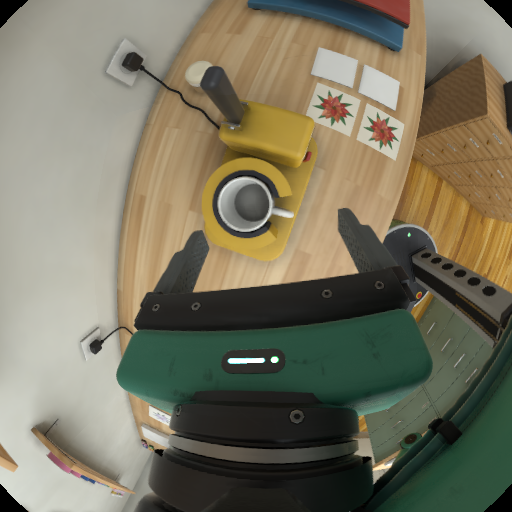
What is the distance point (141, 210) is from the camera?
44.6 centimetres

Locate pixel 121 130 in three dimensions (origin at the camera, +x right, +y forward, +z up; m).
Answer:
(-0.293, 0.324, 0.274)

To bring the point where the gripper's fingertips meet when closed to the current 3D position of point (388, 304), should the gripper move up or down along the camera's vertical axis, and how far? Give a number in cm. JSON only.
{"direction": "down", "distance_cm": 3.8}

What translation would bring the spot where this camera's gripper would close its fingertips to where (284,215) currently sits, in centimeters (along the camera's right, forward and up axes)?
(3.1, 13.8, 3.9)

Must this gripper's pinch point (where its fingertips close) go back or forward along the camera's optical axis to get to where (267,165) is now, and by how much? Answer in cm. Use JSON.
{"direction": "forward", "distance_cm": 11.5}

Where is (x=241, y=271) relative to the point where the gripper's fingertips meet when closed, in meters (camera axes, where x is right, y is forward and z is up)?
(-0.043, 0.291, -0.056)

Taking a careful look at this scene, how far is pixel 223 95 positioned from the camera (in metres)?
0.164

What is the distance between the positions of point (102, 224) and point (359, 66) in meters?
0.706

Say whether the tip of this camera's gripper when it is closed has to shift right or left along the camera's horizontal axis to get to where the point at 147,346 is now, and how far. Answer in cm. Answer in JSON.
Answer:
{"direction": "left", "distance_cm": 5.2}

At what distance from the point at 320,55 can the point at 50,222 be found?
648mm

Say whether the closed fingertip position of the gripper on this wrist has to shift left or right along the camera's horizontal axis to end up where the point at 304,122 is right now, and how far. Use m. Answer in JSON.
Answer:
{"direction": "right", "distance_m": 0.058}

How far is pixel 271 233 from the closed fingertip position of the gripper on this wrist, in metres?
0.145

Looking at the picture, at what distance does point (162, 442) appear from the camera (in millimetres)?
815

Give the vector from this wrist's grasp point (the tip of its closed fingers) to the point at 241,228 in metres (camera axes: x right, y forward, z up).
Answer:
(-0.032, 0.137, 0.019)

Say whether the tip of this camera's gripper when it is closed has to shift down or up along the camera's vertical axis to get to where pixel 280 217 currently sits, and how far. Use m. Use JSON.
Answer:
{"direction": "up", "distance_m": 0.051}

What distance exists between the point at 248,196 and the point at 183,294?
31.6cm

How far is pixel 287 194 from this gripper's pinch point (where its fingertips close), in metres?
0.145

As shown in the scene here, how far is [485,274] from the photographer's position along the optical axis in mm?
1110

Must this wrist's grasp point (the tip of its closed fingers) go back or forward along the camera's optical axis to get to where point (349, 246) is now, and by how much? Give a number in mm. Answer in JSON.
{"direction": "back", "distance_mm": 32}

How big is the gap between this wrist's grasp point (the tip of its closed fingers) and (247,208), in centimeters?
23.0
